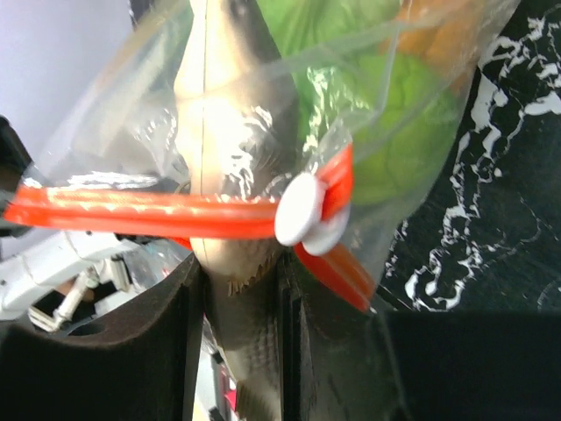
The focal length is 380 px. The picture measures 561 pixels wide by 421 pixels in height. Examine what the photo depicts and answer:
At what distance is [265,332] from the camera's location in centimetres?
12.6

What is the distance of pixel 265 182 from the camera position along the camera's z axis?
111mm

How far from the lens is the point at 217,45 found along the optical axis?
11.1 centimetres

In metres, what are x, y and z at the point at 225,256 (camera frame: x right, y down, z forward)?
(-0.017, 0.014, 0.114)

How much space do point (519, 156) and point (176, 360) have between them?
0.702 ft

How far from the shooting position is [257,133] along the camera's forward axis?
0.109 m

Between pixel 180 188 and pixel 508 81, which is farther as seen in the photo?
pixel 508 81

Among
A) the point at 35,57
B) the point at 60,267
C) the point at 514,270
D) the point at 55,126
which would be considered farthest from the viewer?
the point at 55,126

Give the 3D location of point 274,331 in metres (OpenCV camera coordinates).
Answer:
(-0.002, 0.041, 0.127)

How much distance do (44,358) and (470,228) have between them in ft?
0.866

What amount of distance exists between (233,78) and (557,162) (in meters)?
0.186

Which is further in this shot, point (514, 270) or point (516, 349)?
point (514, 270)

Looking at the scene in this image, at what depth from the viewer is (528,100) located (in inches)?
8.09

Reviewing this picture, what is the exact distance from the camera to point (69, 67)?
617 millimetres

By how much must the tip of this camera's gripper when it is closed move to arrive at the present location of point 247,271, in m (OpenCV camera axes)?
(0.005, 0.000, -0.032)

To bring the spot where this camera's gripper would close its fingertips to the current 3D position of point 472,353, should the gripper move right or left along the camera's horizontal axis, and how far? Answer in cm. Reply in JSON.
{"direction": "right", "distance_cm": 3.3}

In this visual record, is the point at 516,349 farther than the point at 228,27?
No

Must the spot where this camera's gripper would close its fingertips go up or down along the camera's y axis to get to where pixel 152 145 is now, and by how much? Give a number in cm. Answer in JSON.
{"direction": "up", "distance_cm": 3.9}

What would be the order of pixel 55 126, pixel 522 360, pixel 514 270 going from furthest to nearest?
pixel 55 126 > pixel 514 270 > pixel 522 360

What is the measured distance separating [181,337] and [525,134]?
0.687 feet

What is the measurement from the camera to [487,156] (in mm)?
232

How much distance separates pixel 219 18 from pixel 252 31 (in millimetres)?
10

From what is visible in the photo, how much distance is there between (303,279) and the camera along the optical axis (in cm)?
11.0

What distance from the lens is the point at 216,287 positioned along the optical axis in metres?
0.120

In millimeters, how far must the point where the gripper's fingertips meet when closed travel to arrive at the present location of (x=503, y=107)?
172

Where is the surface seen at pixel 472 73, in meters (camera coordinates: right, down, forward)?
(0.103, -0.074, 0.209)

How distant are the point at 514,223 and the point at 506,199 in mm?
15
